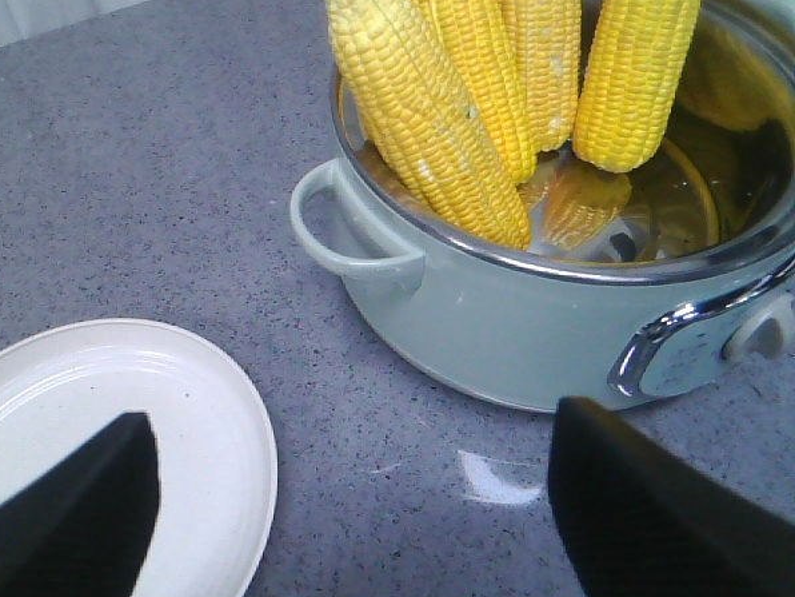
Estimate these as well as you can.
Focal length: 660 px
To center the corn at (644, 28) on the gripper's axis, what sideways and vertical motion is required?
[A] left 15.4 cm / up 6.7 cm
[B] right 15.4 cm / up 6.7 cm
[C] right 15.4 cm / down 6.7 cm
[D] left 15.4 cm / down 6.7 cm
[B] right 15.4 cm / up 6.7 cm
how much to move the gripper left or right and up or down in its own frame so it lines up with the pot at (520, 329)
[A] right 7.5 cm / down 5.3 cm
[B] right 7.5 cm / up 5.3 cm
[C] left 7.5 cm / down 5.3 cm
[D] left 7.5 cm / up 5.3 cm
[A] right 7.5 cm / down 5.3 cm
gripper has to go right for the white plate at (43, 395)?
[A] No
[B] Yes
[A] No
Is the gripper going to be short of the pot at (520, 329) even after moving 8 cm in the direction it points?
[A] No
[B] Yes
[B] Yes
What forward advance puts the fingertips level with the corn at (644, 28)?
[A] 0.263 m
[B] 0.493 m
[A] 0.263 m
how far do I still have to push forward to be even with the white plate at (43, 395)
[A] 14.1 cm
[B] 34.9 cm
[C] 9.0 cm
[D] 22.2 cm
[D] 22.2 cm
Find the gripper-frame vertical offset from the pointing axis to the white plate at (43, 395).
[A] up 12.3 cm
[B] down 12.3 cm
[B] down 12.3 cm
